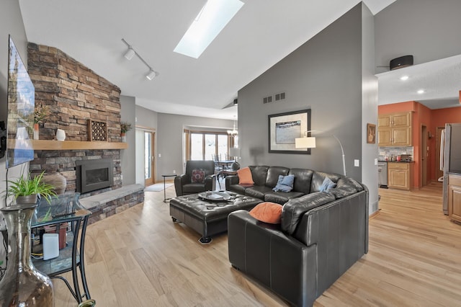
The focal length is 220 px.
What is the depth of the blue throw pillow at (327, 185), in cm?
361.4
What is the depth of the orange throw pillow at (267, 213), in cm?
211.3
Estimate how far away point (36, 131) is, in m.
3.262
